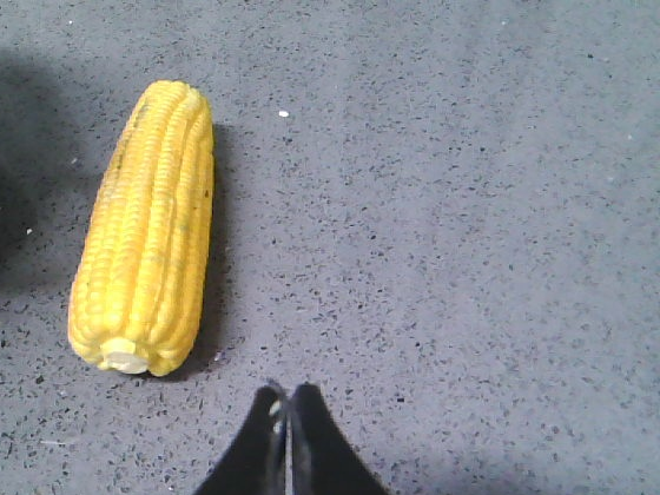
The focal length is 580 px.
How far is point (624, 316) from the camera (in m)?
0.25
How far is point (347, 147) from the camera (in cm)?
31.9
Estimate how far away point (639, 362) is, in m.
0.24
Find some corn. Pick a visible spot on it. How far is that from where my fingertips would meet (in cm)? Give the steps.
Where the fingertips would meet: pixel (290, 427), depth ≈ 11.7 cm
Corn: pixel (134, 309), depth ≈ 20.8 cm
Ahead = object depth - fingertip depth = 20.8 - 11.7 = 9.1 cm
Right of the fingertips ≈ -5.6 cm
Down from the fingertips ≈ -1.8 cm
Straight-line distance = √(ahead² + right² + down²) = √(9.1² + (-5.6)² + (-1.8)²) = 10.8 cm
